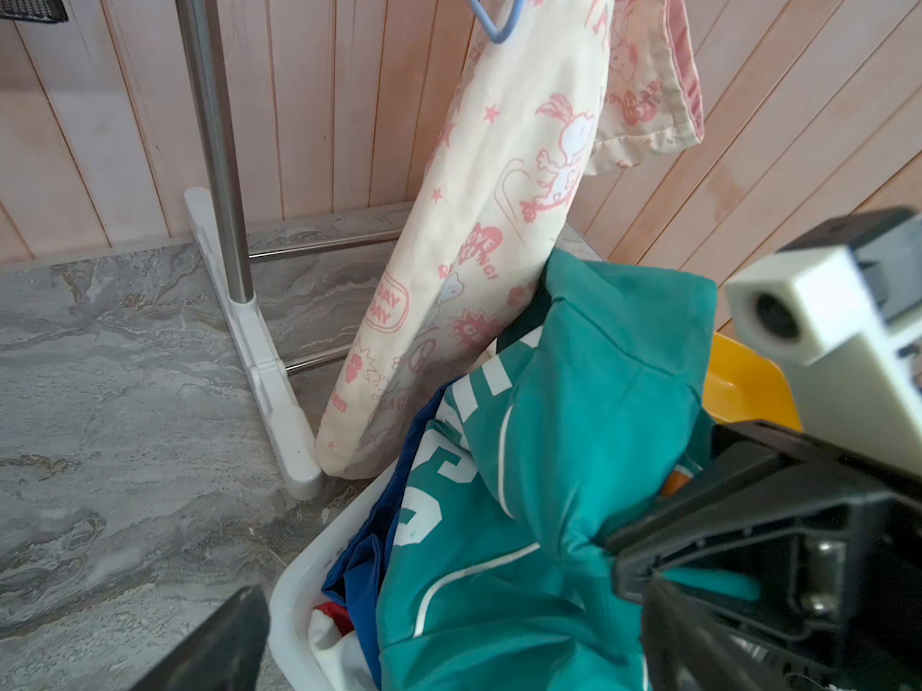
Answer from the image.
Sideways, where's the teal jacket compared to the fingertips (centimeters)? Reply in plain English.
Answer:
Lining my fingers up with the teal jacket takes a sideways move of 3.9 centimeters right.
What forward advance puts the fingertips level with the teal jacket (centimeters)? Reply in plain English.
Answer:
In the pointing direction, the distance still to close between the jaws and the teal jacket is 6.7 centimeters.
